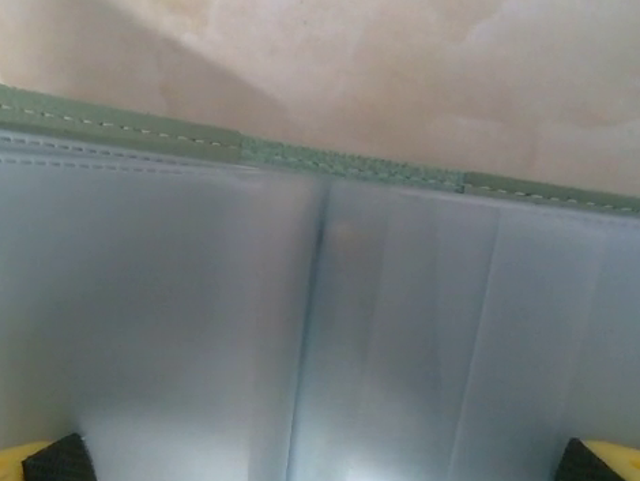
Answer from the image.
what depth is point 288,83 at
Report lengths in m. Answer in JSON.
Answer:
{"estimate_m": 0.11}
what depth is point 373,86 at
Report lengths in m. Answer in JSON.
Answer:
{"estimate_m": 0.10}
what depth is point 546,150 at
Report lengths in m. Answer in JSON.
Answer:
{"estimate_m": 0.10}
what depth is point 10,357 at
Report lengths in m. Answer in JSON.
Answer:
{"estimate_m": 0.09}
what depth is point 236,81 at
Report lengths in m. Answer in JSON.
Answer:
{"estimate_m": 0.11}
